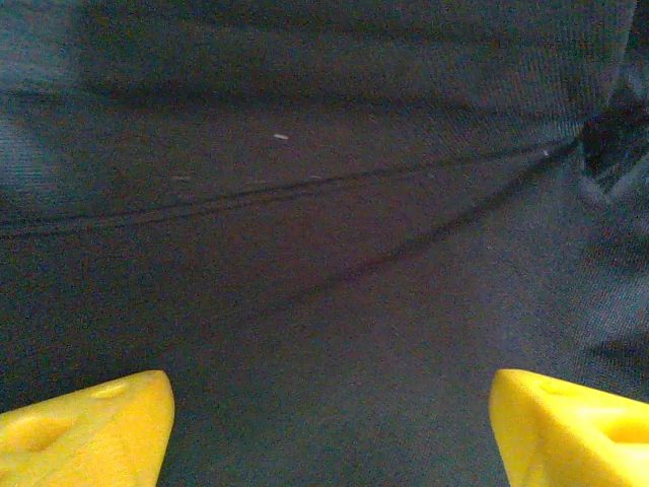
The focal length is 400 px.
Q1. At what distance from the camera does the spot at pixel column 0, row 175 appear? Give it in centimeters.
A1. 9.2cm

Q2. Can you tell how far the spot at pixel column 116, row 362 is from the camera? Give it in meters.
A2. 0.101m

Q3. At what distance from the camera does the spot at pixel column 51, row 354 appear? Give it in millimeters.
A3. 95mm

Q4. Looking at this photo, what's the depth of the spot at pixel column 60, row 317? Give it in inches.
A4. 3.8in

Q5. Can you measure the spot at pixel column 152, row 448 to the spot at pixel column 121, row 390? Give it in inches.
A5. 0.6in

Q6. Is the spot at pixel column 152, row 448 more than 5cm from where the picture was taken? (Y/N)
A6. Y

